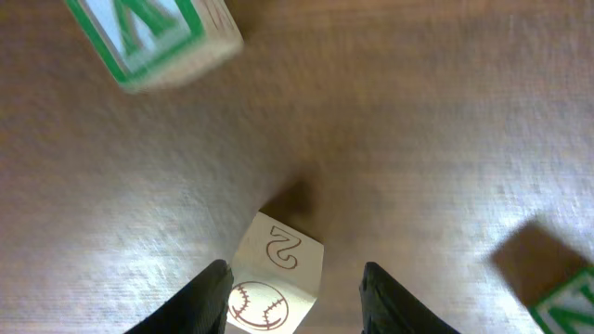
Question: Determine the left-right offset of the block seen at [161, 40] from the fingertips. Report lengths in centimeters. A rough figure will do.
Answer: 3 left

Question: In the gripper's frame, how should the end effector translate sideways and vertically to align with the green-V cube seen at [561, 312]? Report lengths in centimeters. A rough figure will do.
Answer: 10 right / 3 down

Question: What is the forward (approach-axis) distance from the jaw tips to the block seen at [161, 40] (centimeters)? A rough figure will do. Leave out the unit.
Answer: 1

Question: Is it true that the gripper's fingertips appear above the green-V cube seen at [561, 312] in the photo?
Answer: Yes.

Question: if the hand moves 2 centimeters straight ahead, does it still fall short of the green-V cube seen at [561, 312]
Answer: No.

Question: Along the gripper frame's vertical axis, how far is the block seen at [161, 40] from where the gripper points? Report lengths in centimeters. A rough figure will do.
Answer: 7 up

